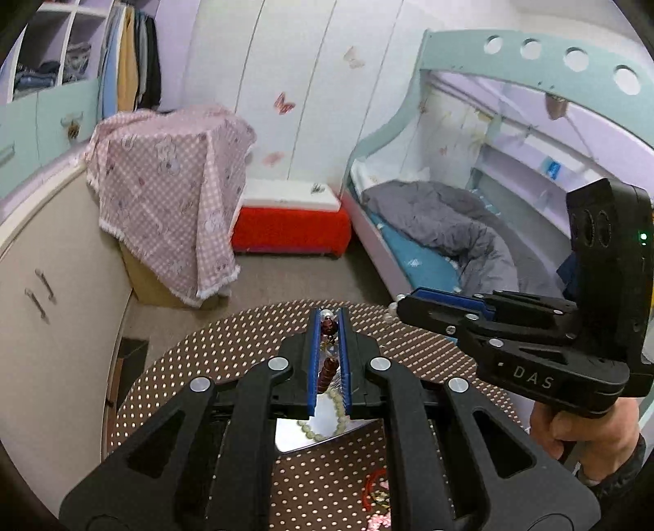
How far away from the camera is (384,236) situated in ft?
3.934

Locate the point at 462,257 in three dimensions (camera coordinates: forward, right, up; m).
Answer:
(1.085, 0.642, -0.025)

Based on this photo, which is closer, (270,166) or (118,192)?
(118,192)

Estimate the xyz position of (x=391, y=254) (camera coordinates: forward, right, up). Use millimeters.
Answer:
(1112, 285, -9)

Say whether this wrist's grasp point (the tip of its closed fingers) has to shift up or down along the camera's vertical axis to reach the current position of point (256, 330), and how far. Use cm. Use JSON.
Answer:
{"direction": "down", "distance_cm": 7.0}

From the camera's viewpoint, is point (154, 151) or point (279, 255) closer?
point (154, 151)

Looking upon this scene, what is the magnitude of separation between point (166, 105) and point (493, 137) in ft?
7.580

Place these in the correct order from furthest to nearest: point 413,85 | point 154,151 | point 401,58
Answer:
point 413,85, point 401,58, point 154,151

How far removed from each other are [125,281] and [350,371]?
4.001ft

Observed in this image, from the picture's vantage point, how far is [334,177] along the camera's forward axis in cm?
162.9

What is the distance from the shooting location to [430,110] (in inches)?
56.68

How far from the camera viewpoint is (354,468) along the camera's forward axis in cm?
19.5

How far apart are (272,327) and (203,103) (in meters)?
1.363

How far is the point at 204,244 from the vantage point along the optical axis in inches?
30.40

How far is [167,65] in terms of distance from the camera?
82.8 cm

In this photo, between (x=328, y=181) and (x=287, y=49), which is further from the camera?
(x=328, y=181)

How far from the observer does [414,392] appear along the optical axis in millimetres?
63

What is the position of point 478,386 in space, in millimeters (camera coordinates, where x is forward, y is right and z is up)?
(302, 235, -210)

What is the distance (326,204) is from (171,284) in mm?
902

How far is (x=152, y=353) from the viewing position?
0.822 m

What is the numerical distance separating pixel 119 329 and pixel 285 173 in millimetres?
1298

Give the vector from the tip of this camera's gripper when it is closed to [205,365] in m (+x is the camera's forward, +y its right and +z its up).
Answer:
(0.125, -0.147, -0.101)

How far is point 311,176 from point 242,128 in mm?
607

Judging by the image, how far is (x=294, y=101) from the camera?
4.117 ft

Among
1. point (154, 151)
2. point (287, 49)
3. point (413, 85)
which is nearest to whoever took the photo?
point (154, 151)

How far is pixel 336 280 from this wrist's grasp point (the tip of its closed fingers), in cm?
135.0

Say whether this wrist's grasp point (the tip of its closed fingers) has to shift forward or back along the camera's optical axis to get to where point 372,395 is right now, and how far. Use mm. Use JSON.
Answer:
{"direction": "back", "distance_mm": 63}
